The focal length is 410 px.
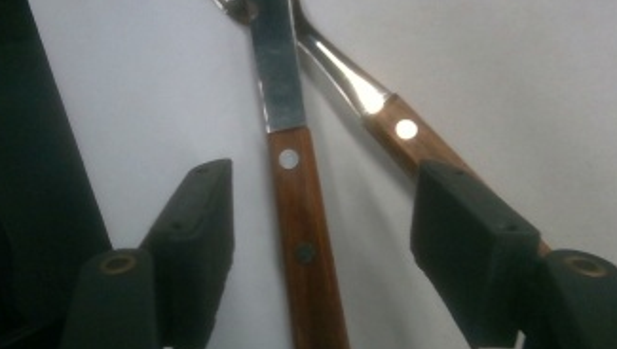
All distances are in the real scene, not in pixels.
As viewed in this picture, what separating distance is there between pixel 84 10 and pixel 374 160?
11.6cm

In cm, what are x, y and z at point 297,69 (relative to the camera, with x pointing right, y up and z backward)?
(-0.4, 3.4, -13.0)

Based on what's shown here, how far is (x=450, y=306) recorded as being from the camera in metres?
0.083

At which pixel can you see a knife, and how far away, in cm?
(302, 219), 11.8 cm

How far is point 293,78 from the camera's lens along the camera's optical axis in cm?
13.0

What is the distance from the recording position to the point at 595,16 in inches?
5.71

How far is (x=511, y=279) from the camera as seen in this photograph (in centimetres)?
7.0

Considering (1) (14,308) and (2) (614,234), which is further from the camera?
(1) (14,308)

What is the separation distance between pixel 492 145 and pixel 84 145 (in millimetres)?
134

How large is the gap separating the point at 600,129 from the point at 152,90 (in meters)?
0.148

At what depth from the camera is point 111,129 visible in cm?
13.5

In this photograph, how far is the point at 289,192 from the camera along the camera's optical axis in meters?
0.120

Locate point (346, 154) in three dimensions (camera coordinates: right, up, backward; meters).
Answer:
(0.012, 0.006, -0.134)

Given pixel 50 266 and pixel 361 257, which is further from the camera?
pixel 50 266

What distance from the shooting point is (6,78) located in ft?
0.691

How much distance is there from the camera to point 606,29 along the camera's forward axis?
0.473ft

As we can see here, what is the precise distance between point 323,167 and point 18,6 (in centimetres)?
25.5

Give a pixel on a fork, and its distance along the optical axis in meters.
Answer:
(348, 76), 0.134 meters

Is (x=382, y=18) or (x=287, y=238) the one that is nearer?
(x=287, y=238)
